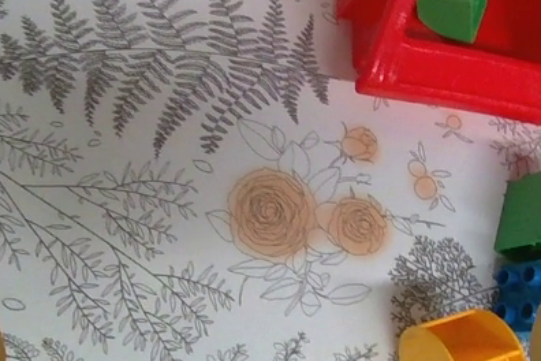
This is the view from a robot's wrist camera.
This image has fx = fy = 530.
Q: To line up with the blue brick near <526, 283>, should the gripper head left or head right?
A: right
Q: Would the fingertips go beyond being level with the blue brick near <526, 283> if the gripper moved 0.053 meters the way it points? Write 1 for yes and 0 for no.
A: 0
